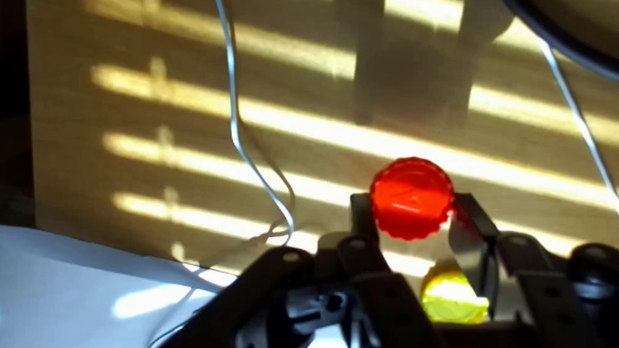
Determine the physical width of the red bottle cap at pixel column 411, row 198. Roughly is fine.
About 3 centimeters.
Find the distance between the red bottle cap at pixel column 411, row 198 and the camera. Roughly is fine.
About 16 centimeters.
